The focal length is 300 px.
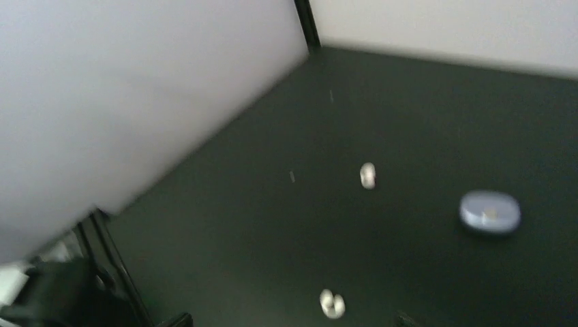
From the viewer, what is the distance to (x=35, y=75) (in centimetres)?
51.4

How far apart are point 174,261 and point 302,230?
0.22 metres

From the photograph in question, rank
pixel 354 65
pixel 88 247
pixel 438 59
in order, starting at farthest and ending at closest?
pixel 354 65, pixel 438 59, pixel 88 247

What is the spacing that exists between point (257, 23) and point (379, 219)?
59.5cm

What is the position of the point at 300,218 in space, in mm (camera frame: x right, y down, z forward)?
(24, 84, 463)

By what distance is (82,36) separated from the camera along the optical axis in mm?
536

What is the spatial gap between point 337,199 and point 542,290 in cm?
25.7

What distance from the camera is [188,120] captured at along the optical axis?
73.0cm

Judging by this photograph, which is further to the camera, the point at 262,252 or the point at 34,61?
the point at 34,61

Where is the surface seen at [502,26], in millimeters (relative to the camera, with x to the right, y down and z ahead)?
(383, -244, 514)

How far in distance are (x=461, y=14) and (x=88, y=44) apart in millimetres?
701

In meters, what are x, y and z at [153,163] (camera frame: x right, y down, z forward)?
(-0.319, -0.003, 0.711)

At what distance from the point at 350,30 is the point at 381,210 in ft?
1.77

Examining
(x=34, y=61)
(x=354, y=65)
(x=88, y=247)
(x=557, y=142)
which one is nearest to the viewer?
(x=557, y=142)

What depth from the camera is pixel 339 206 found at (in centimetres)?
45.3

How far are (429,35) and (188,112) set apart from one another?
1.881ft

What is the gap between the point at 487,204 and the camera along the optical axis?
0.35 meters

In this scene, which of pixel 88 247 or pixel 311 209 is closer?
pixel 311 209

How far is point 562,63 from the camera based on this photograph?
0.49 m

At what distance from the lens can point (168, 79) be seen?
0.66 m

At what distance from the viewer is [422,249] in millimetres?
368

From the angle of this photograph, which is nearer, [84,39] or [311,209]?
[311,209]

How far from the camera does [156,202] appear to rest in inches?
23.96
